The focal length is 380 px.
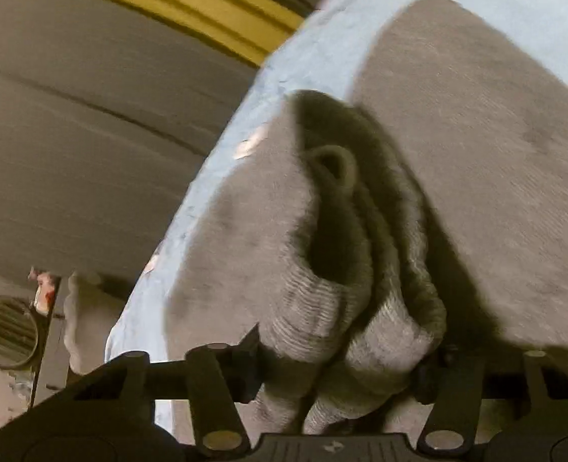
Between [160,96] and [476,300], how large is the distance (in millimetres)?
1253

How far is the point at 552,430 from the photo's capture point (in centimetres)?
4.6

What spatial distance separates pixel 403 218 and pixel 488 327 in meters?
0.055

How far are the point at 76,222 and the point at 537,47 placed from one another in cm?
173.2

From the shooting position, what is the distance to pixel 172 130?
49.89 inches

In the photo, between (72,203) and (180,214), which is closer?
(180,214)

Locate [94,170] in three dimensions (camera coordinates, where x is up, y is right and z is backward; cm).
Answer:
(23.9, -75.9, -135.1)

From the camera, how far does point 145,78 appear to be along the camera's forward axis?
1126 millimetres

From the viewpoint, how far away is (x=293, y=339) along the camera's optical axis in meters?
0.101

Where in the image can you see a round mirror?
(4, 331)

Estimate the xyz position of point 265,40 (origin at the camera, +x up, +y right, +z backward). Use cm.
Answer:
(58.1, -7.3, -105.1)

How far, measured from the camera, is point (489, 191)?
5.37 inches

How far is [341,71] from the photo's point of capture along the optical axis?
327 mm

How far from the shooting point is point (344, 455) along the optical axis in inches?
2.07

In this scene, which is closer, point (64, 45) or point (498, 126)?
point (498, 126)

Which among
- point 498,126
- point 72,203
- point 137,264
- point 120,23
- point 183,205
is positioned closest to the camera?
point 498,126

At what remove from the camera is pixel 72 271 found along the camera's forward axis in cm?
173.4
